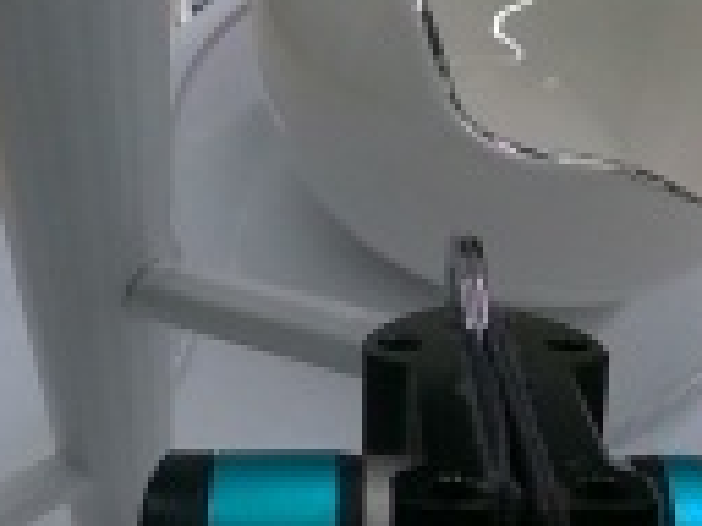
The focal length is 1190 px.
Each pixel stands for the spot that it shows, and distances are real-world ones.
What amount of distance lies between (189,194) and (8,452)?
3.15 inches

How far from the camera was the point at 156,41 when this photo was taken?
12.2cm

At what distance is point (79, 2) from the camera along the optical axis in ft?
0.367

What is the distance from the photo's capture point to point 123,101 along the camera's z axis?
0.124 meters

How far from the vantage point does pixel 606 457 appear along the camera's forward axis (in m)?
0.085

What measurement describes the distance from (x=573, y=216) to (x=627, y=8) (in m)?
0.095

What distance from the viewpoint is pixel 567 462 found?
0.278 feet

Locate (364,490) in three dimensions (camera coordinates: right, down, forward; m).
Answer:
(0.001, 0.017, 0.087)

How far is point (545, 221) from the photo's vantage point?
24.2cm

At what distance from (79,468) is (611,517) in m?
0.126

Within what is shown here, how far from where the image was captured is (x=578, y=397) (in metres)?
0.094

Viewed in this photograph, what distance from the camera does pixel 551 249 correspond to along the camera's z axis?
25.1 centimetres

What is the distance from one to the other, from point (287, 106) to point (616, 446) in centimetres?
11.9

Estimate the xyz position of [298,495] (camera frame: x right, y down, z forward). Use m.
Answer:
(-0.004, 0.017, 0.086)

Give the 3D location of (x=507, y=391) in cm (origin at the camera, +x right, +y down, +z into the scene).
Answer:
(1.3, 1.1, 9.6)

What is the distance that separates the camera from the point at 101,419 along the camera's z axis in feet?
0.568
